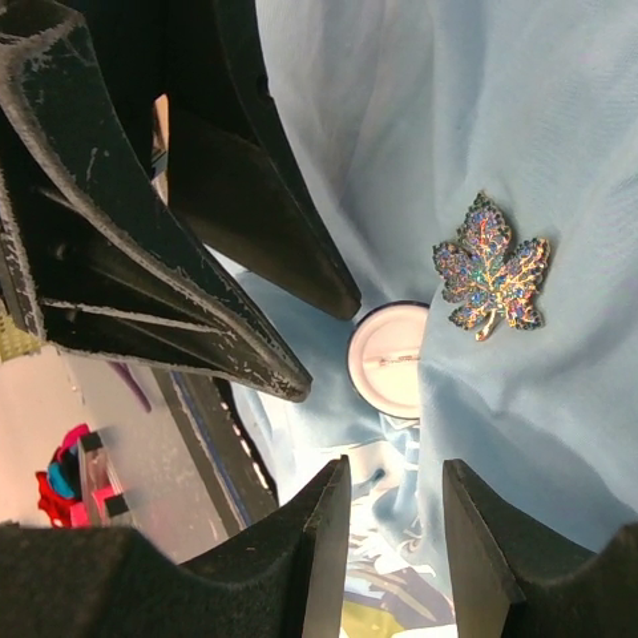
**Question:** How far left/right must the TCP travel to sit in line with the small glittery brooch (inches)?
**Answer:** To be in line with the small glittery brooch, the fingertips should slide 1.1 inches right.

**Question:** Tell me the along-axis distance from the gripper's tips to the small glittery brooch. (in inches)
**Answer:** Depth-wise, along the approach, the small glittery brooch lies in front of the fingers by 1.9 inches.

